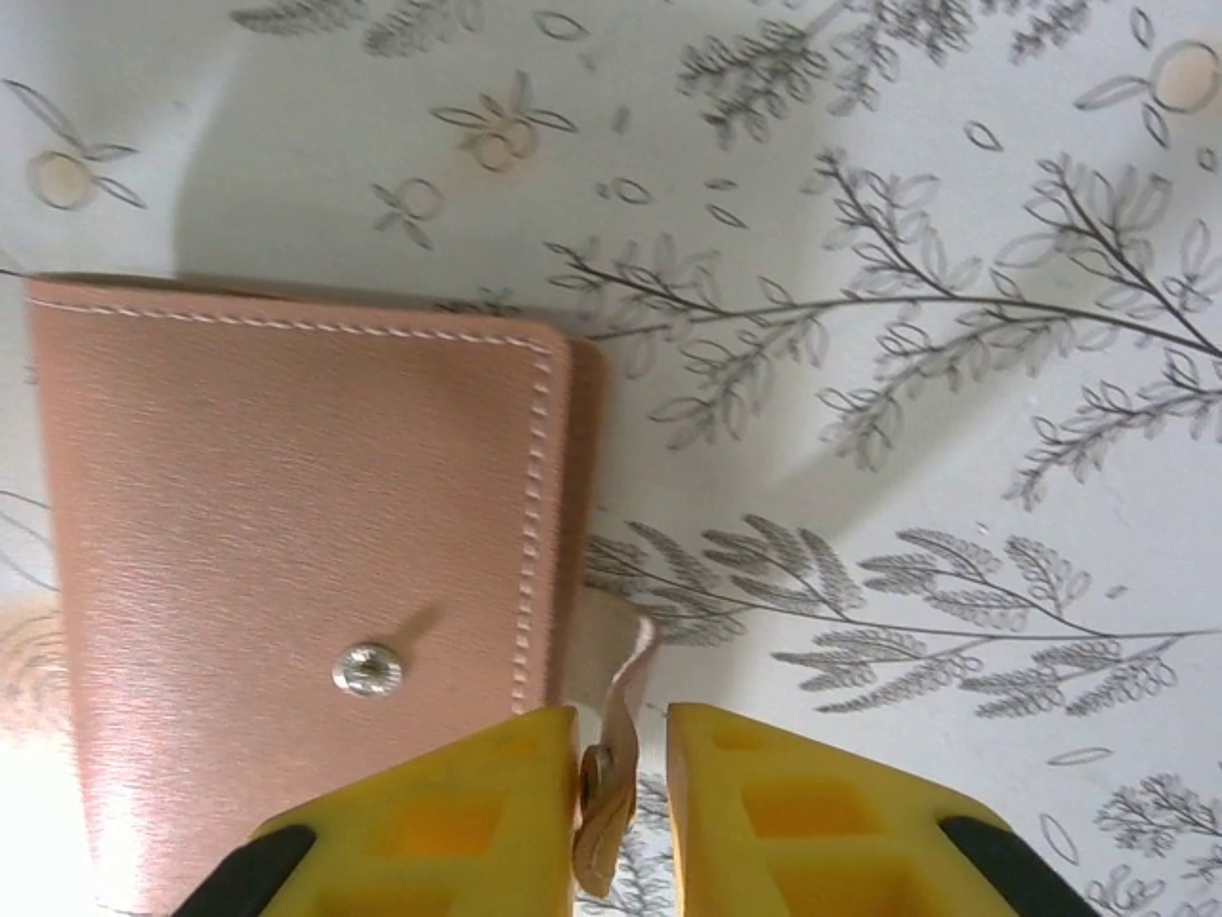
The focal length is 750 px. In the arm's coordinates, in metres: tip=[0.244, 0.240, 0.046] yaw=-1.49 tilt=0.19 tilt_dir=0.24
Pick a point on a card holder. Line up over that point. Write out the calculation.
Card holder: at (289, 554)
Where the gripper would land: (629, 618)
Gap right in the image ≈ -0.045 m
Gap up in the image ≈ 0.022 m
Image right, in the arm's axes = (cos(yaw), sin(yaw)) = (cos(-1.49), sin(-1.49)) = (0.081, -0.997)
Image up, in the arm's axes = (-sin(yaw), cos(yaw)) = (0.997, 0.081)
Move = gap right * image right + gap up * image up = -0.045 * (0.081, -0.997) + 0.022 * (0.997, 0.081) = (0.018, 0.047) m
Goal = tip + move = (0.244, 0.240) + (0.018, 0.047) = (0.262, 0.287) m
Distance to move = sqrt(0.018^2 + 0.047^2) = 0.050 m
Lined up already (within 0.02 m)? 0.050 >= 0.02, so no
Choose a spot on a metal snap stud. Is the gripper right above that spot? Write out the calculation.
Metal snap stud: at (369, 667)
Where the gripper would land: (629, 618)
Gap right in the image ≈ -0.037 m
Gap up in the image ≈ 0.003 m
Image right, in the arm's axes = (cos(yaw), sin(yaw)) = (cos(-1.49), sin(-1.49)) = (0.081, -0.997)
Image up, in the arm's axes = (-sin(yaw), cos(yaw)) = (0.997, 0.081)
Move = gap right * image right + gap up * image up = -0.037 * (0.081, -0.997) + 0.003 * (0.997, 0.081) = (0.000, 0.037) m
Goal = tip + move = (0.244, 0.240) + (0.000, 0.037) = (0.244, 0.277) m
Distance to move = sqrt(0.000^2 + 0.037^2) = 0.037 m
Lined up (within 0.02 m)? 0.037 >= 0.02, so no
